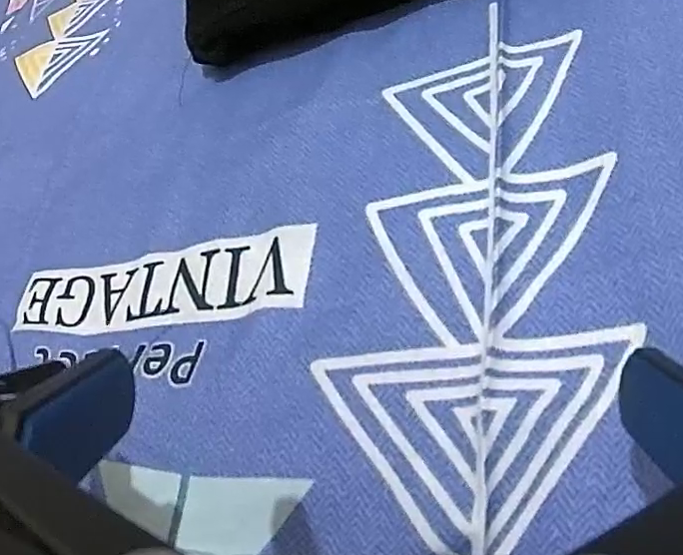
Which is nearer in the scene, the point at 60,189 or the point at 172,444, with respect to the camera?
the point at 172,444

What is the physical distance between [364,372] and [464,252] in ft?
0.141

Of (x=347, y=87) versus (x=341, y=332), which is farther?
(x=347, y=87)

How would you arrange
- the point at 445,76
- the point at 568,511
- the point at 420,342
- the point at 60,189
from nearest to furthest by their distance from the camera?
the point at 568,511
the point at 420,342
the point at 445,76
the point at 60,189

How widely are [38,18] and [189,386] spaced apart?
34.6 cm

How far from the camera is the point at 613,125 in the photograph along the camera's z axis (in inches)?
7.69

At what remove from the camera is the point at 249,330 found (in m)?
0.222

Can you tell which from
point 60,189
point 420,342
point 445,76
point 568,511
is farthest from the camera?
point 60,189

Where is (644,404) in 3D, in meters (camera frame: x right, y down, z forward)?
(0.050, 0.022, 0.114)

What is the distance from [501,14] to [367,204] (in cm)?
8.5

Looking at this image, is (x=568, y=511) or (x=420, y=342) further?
(x=420, y=342)

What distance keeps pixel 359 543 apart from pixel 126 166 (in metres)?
0.200

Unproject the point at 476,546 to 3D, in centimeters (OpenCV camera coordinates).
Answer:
(3.0, 6.3, 15.9)

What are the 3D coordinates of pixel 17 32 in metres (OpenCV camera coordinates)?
(-0.230, -0.165, 0.456)

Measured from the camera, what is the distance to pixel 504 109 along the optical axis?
0.218 m

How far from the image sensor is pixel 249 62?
30.1 cm

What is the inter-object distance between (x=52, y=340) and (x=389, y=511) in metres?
0.158

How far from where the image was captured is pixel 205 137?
287mm

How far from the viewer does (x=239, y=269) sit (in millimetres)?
238

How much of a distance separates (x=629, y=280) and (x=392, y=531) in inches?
3.32

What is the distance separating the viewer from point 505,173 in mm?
206

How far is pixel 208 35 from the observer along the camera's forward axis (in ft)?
0.938

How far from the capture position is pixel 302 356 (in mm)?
208
